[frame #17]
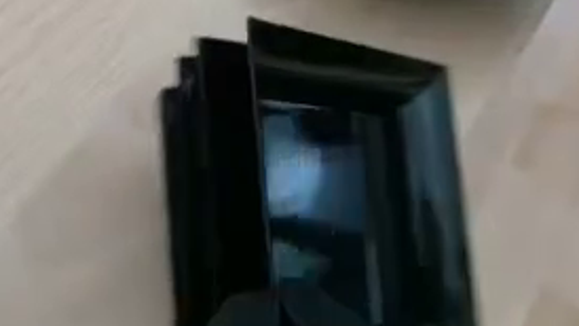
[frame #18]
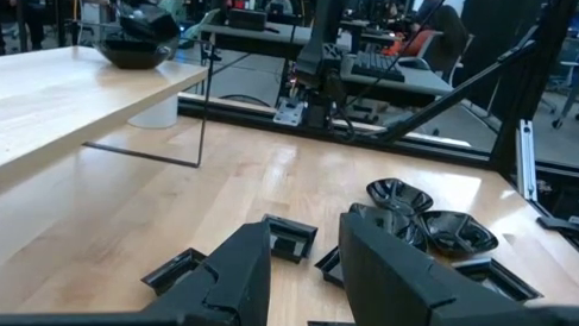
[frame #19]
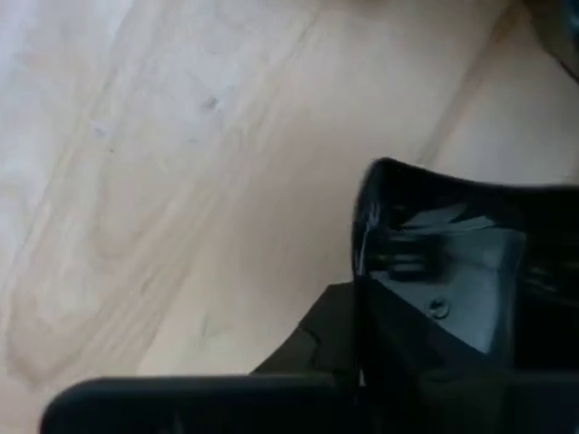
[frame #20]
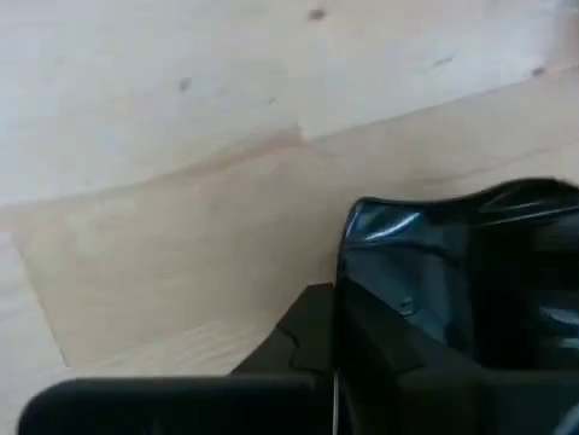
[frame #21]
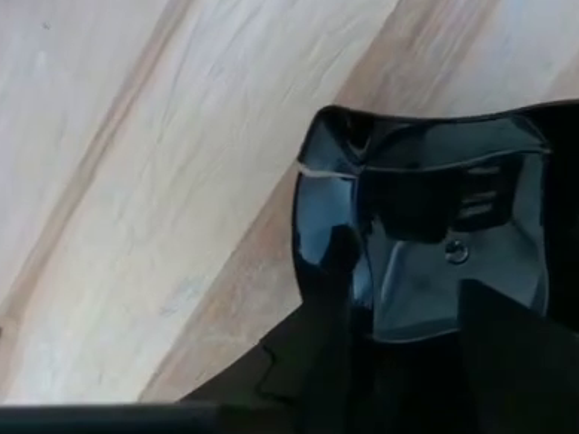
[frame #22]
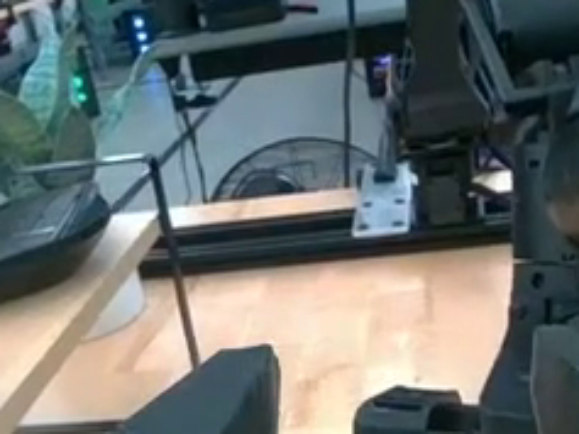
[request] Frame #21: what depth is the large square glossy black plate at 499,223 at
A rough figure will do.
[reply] 102 millimeters
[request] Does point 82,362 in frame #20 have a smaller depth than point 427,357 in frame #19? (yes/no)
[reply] no
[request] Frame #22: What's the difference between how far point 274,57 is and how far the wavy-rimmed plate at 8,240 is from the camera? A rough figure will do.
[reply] 666 millimeters
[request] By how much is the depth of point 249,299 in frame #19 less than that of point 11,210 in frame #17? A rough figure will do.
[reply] 156 millimeters
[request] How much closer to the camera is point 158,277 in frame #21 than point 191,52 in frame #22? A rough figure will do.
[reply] 933 millimeters
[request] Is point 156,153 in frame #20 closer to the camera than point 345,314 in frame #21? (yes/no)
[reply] no
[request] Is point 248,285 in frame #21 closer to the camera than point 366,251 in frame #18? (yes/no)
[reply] no
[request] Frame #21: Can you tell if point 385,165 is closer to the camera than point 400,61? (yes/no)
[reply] yes
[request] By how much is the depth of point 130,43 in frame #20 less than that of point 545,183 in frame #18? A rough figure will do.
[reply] 640 millimeters
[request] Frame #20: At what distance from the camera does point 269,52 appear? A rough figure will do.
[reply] 126 millimeters
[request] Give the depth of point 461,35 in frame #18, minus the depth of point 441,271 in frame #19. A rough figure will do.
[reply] 2720 millimeters
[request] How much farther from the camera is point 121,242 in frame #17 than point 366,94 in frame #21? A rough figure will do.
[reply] 163 millimeters
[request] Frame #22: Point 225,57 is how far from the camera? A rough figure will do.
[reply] 1061 millimeters
